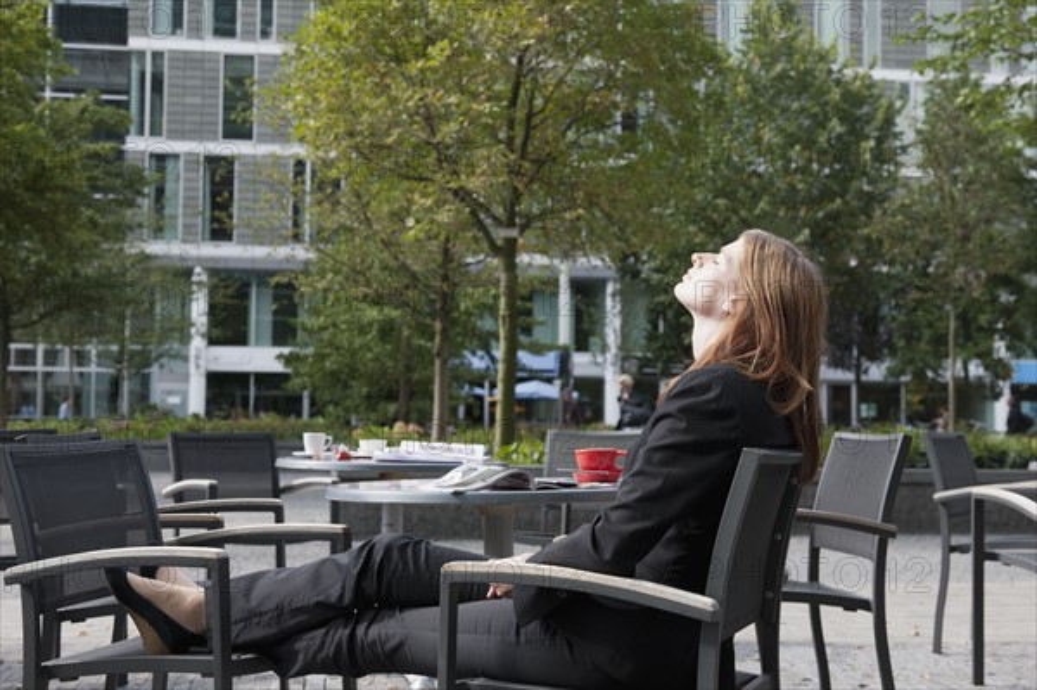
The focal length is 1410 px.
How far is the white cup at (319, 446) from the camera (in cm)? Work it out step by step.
Opposite edges: (302, 440), (332, 440)
Physical span ≈ 14.8 cm
Span in pixels = 332 - 302 = 30 px
Depth = focal length · physical span / span in pixels = 1410 · 14.8 / 30 = 695.6 cm
